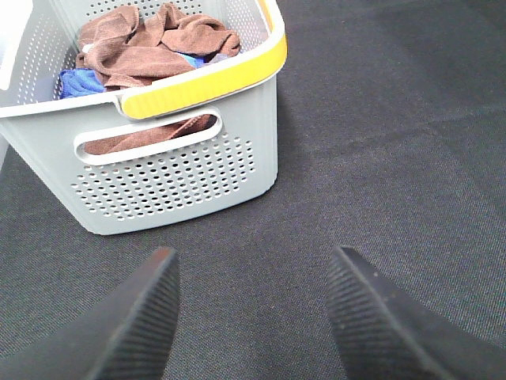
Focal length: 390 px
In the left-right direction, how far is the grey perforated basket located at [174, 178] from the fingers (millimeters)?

left 70 mm

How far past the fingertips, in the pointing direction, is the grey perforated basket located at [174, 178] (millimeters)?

245 mm

